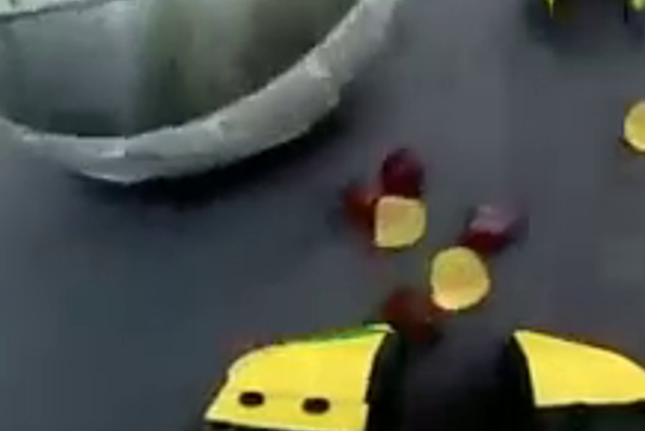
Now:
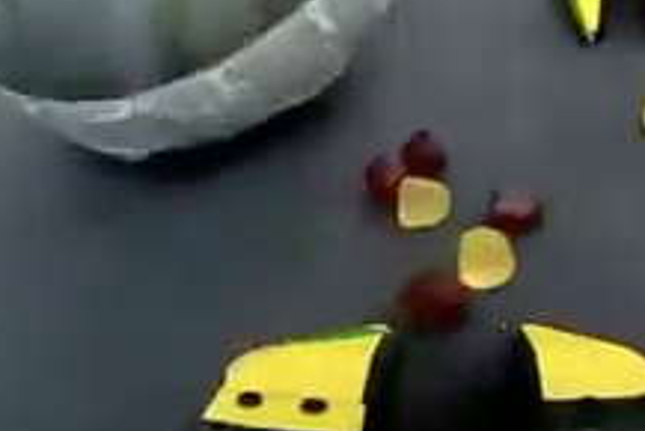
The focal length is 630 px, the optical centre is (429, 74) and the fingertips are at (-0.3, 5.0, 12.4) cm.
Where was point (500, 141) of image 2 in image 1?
[480, 154]
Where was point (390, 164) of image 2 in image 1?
[368, 185]
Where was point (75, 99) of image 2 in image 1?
[72, 134]
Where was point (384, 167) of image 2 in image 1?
[362, 188]
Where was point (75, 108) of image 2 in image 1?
[73, 143]
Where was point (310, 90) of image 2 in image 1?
[300, 128]
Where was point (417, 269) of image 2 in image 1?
[395, 287]
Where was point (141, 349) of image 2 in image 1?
[136, 363]
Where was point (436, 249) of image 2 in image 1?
[413, 268]
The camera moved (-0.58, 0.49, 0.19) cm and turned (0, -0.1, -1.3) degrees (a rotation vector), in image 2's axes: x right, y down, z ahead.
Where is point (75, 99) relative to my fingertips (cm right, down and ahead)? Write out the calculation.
Match in image 1: (72, 134)
Lens distortion: too large to triangulate
Depth ≈ 16.9 cm
Right of the camera ≈ -10.7 cm
Down from the camera ≈ 0.8 cm
From the fingertips = (right, down, depth) - fingertips = (-10.7, 0.8, 16.9) - (-0.3, 5.0, 12.4) = (-10.4, -4.2, 4.5) cm
Would closing now pinch that exact spot? no
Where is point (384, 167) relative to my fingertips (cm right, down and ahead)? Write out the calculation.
Match in image 1: (362, 188)
Lens distortion: too large to triangulate
Depth ≈ 19.1 cm
Right of the camera = (x - centre x) * depth / focal length = (384 - 429) * 19.1 / 630 = -1.4 cm
Down from the camera = (y - centre y) * depth / focal length = (167 - 74) * 19.1 / 630 = 2.8 cm
From the fingertips = (right, down, depth) - fingertips = (-1.4, 2.8, 19.1) - (-0.3, 5.0, 12.4) = (-1.1, -2.2, 6.7) cm
Would closing now pinch that exact spot? no
